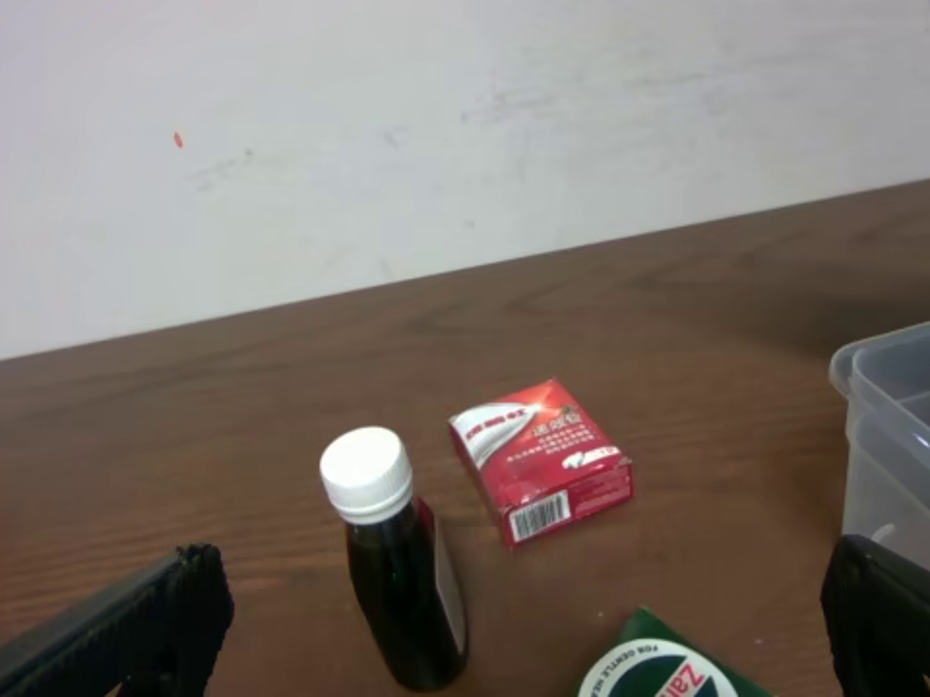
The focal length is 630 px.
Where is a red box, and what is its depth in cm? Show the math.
Pixel: (547, 463)
Endpoints: (481, 483), (602, 431)
Apparent size = √((602 − 481)² + (483 − 431)²) = 132 px
Physical size ≈ 6.9 cm
Depth = focal length × physical size ÷ apparent size = 630 × 6.9 ÷ 132 = 32.9 cm
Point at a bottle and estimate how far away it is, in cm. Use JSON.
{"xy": [403, 581], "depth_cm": 23.1}
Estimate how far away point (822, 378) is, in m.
0.394
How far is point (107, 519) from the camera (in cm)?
38.1
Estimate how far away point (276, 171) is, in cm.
55.2
